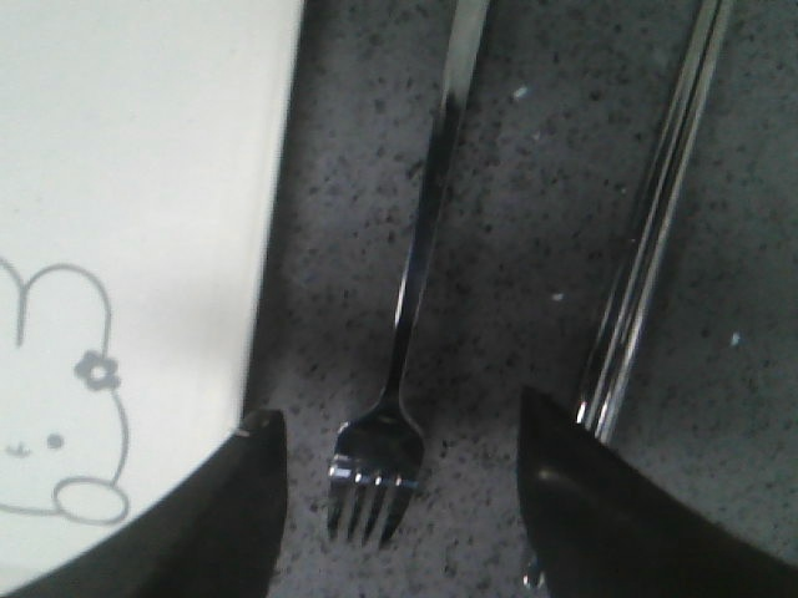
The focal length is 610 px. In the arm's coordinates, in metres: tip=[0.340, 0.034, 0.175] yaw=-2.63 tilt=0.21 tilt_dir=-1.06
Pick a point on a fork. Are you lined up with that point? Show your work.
Fork: pixel (378, 455)
Going straight down, the gripper lands at: (408, 370)
Offset right in the image ~ -0.010 m
Offset up in the image ~ -0.023 m
Image right, in the arm's axes = (cos(yaw), sin(yaw)) = (cos(-2.63), sin(-2.63)) = (-0.872, -0.490)
Image up, in the arm's axes = (-sin(yaw), cos(yaw)) = (0.490, -0.872)
Move = offset right * image right + offset up * image up = -0.010 * (-0.872, -0.490) + (-0.023) * (0.490, -0.872) = (-0.003, 0.025) m
New position = tip + move = (0.340, 0.034) + (-0.003, 0.025) = (0.337, 0.059) m
Length of the move = sqrt((-0.003)**2 + 0.025**2) = 0.025 m
Lined up (within 0.02 m)? 0.025 >= 0.02, so no
